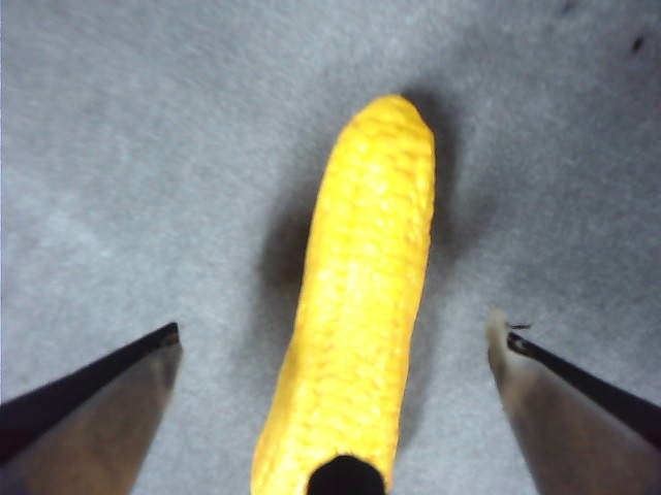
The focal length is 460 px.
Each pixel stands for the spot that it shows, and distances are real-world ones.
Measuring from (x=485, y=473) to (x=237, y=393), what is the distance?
0.302ft

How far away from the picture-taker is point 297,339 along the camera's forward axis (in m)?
0.13

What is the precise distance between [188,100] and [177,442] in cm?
10.7

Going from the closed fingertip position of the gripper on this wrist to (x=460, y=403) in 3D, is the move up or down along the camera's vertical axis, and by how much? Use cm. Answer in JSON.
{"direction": "down", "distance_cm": 2.9}

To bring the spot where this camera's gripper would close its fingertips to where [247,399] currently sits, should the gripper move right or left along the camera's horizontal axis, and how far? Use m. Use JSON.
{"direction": "left", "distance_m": 0.032}

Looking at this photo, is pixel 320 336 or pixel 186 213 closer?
pixel 320 336

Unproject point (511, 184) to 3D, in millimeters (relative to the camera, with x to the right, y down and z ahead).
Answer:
(57, -20, 153)

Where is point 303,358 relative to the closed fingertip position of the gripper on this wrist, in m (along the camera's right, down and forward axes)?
(-0.010, 0.005, -0.005)

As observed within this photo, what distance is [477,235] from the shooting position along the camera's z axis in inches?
6.13

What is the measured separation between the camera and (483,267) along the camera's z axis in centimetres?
15.7

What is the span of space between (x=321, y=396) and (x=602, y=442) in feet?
0.22

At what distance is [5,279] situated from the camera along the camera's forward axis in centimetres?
16.7

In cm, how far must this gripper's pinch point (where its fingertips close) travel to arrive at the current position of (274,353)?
3.9

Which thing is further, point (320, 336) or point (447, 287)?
point (447, 287)

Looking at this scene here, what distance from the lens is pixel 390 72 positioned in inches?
5.98

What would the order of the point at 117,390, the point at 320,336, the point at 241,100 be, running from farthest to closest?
the point at 241,100 > the point at 320,336 > the point at 117,390

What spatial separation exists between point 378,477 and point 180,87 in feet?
0.43

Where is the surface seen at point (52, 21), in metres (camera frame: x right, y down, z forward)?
(-0.096, -0.076, 0.156)

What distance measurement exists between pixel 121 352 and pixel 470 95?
0.12 meters

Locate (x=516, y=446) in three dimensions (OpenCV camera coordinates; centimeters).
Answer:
(3.7, 4.2, 9.8)

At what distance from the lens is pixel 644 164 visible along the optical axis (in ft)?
0.49

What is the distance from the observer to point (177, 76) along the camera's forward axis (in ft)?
0.51

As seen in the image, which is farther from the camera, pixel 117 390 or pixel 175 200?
pixel 175 200

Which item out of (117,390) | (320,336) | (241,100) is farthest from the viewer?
(241,100)

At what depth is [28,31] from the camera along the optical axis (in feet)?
0.52

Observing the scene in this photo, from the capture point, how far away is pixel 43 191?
162 mm

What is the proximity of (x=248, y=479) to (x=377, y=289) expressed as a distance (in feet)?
0.32
